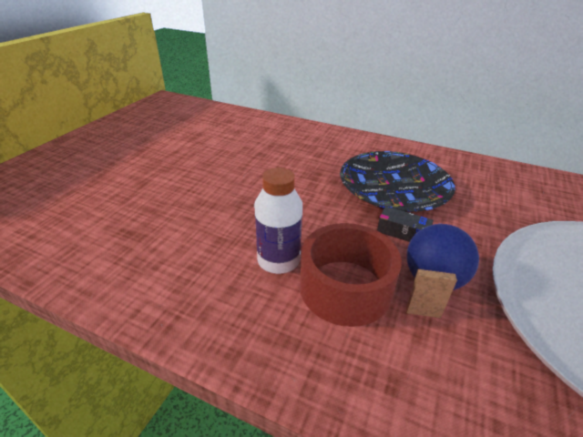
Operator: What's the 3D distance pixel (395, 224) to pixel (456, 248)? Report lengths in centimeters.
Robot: roughly 10.0 cm
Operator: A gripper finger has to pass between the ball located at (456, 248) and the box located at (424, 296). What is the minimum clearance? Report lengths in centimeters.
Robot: roughly 0.8 cm
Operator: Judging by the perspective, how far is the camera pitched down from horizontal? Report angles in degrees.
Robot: roughly 38°
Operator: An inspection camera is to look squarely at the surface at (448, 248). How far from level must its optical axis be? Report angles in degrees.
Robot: roughly 55°
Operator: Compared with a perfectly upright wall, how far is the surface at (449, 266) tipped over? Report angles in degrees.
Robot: roughly 28°
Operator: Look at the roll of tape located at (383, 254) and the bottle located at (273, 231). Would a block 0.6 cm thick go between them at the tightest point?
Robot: yes
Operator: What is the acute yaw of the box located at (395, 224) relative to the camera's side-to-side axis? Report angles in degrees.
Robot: roughly 27°
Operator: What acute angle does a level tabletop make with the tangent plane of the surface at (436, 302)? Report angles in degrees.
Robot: roughly 90°
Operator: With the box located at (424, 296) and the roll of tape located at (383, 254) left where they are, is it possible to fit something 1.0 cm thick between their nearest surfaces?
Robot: yes
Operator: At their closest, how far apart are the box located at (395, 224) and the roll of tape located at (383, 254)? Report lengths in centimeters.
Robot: roughly 5.5 cm
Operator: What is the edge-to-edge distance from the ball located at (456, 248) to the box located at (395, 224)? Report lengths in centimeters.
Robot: roughly 1.9 cm
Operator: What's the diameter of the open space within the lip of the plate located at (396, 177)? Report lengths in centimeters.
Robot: roughly 14.7 cm
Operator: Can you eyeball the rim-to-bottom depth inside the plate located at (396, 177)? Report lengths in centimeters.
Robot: roughly 1.6 cm
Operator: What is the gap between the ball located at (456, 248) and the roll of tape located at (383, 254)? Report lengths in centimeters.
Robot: roughly 1.5 cm
